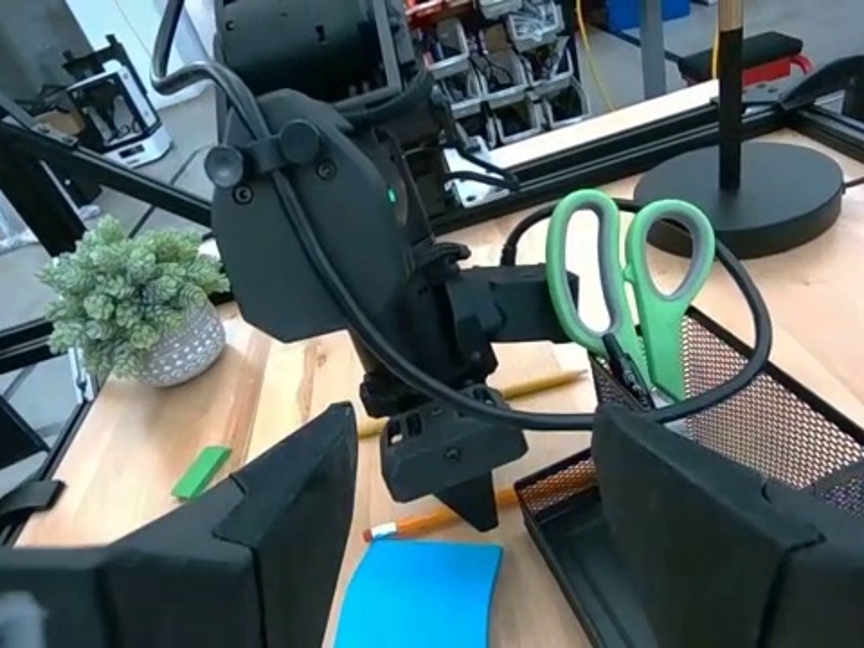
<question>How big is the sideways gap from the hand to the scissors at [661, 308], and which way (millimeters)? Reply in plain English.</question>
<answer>The side offset from the fingertips to the scissors at [661, 308] works out to 95 mm right.</answer>
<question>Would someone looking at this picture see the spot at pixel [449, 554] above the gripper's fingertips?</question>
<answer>No.</answer>
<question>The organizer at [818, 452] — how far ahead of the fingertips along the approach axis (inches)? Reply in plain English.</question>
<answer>To be level with the organizer at [818, 452], the gripper must still advance 3.5 in.</answer>
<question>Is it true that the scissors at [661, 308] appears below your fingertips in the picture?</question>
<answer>No.</answer>
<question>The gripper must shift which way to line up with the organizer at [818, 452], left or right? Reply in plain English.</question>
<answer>For alignment with the organizer at [818, 452], the direction of travel is right.</answer>
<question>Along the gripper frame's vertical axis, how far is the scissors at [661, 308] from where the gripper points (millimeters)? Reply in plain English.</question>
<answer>The gripper's vertical error to the scissors at [661, 308], expressed in its own frame, is 25 mm down.</answer>
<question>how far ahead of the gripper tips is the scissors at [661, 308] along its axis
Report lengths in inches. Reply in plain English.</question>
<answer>Along the tool axis, the scissors at [661, 308] sits beyond the tool tip by 5.7 in.</answer>
